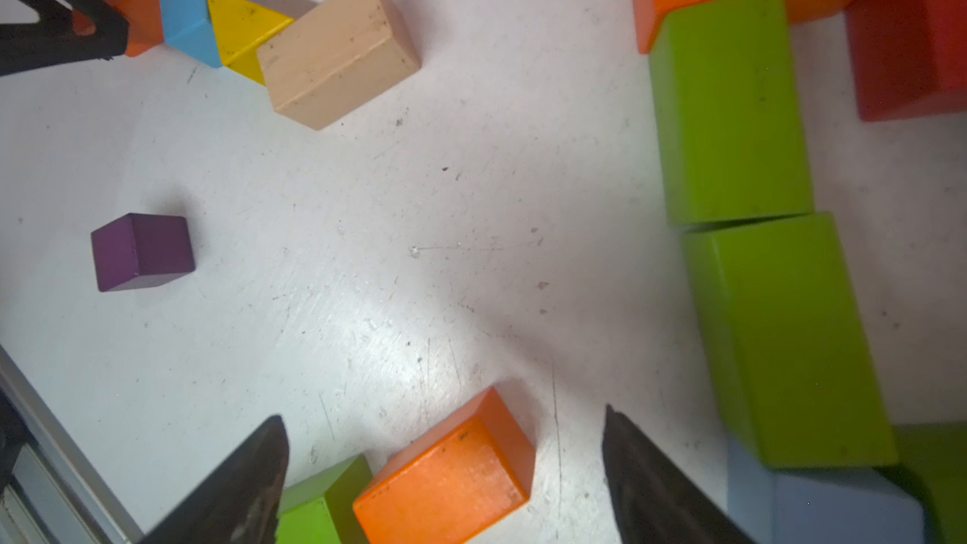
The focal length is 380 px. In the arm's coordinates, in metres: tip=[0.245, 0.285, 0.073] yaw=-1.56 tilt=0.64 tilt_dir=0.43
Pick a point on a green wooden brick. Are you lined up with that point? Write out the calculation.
Green wooden brick: at (318, 514)
Going straight down, the gripper lands at: (498, 367)
Gap right in the image ≈ -0.065 m
Gap up in the image ≈ -0.049 m
Image right, in the arm's axes = (cos(yaw), sin(yaw)) = (cos(-1.56), sin(-1.56)) = (0.011, -1.000)
Image up, in the arm's axes = (-sin(yaw), cos(yaw)) = (1.000, 0.011)
Move = gap right * image right + gap up * image up = -0.065 * (0.011, -1.000) + (-0.049) * (1.000, 0.011) = (-0.050, 0.064) m
Target = tip + move = (0.245, 0.285) + (-0.050, 0.064) = (0.195, 0.349) m
Distance to move = sqrt((-0.050)^2 + 0.064^2) = 0.081 m
Lined up (within 0.02 m)? 0.081 >= 0.02, so no
